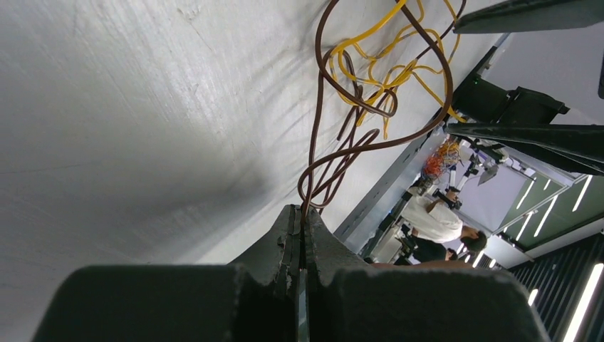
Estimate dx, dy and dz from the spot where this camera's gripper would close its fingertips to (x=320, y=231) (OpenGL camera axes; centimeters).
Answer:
(0.6, -0.1, 4.4)

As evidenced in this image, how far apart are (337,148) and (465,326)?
15.8 cm

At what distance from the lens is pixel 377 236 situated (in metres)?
0.95

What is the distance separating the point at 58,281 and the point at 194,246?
0.05 meters

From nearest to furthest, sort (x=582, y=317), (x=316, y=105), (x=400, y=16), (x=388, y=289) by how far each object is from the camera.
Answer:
(x=388, y=289) < (x=316, y=105) < (x=400, y=16) < (x=582, y=317)

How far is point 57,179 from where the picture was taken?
62 mm

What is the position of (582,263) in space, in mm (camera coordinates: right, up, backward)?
(2979, -958, -3285)

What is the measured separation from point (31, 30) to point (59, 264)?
0.06m

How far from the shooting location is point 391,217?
0.98 metres

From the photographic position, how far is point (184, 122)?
0.08m

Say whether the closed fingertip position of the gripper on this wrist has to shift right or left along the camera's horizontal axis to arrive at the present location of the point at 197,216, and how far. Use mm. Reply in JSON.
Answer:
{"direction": "left", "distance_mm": 38}

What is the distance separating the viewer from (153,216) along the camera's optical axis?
92mm

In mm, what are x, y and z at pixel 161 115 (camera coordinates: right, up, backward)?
(-35, 14, -73)

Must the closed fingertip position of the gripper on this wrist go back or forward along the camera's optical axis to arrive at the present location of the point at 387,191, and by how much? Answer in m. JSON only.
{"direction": "forward", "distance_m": 0.386}

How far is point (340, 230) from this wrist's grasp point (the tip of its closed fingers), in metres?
0.24

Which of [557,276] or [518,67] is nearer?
[518,67]

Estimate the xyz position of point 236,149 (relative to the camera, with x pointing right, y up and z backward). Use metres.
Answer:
(-0.024, 0.009, -0.106)

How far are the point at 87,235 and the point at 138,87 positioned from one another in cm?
4.1

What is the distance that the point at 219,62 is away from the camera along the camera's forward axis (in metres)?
0.08

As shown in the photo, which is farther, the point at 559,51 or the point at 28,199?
the point at 559,51

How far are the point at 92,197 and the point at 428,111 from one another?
14.74 inches

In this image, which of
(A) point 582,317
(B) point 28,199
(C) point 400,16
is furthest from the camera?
(A) point 582,317

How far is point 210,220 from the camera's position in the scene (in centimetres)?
12.0

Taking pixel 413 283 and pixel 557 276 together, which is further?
pixel 557 276

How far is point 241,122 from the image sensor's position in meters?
0.10

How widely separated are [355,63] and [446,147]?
89.0cm

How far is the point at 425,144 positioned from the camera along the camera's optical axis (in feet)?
1.84
